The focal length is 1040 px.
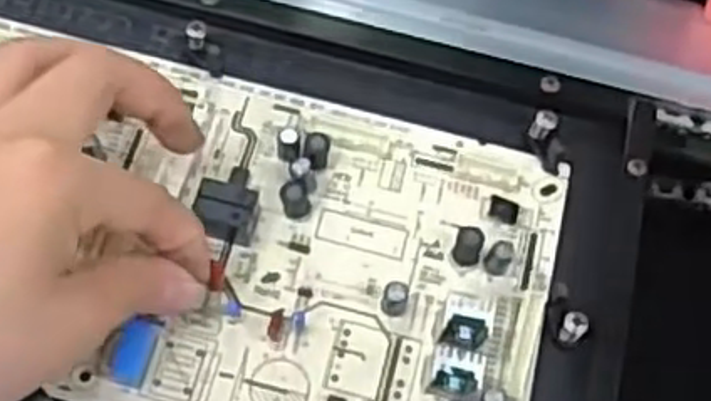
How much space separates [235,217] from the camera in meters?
0.348

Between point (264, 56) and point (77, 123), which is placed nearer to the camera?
point (77, 123)

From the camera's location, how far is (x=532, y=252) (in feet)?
1.197

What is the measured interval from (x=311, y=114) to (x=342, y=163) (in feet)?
0.074

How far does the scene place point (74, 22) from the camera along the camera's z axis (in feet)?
1.286

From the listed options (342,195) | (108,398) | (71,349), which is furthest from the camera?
(342,195)

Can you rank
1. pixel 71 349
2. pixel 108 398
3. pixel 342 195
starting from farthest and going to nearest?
pixel 342 195
pixel 108 398
pixel 71 349

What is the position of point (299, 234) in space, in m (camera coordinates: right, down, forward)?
(-0.020, 0.012, 0.360)

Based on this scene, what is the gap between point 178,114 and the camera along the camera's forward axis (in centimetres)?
33.1

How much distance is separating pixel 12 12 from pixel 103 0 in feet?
0.113

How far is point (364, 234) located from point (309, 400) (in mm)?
62

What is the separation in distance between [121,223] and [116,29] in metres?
0.127

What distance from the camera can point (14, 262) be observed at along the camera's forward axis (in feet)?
0.859

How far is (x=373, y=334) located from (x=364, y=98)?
0.307ft

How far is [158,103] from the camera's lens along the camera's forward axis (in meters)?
0.325

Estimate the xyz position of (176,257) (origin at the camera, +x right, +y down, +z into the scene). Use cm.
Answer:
(-5.5, 1.8, 32.1)

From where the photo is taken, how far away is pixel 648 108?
384 millimetres

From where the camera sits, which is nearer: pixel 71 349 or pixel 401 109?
pixel 71 349

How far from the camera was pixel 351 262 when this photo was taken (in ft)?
1.174

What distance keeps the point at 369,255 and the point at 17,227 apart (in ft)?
0.440

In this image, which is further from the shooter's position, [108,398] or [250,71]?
[250,71]

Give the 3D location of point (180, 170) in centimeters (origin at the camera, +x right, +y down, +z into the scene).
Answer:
(-6.2, -1.1, 36.3)

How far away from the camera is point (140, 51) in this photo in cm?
39.0
